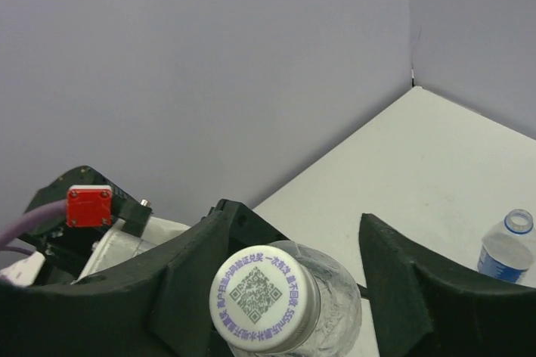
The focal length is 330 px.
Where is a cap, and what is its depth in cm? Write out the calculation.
Location: (518, 219)
Edge pixels: (518, 209), (518, 234)
Size in the image = 234 - 209 = 25 px
Real size: about 3.1 cm
Distance from the camera = focal length * real size / size in the image = 330 * 3.1 / 25 = 40.9 cm
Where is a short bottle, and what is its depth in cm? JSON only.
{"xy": [512, 243], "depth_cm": 42.0}
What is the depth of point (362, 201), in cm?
75.1
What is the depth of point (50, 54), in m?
0.450
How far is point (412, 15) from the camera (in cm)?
80.0
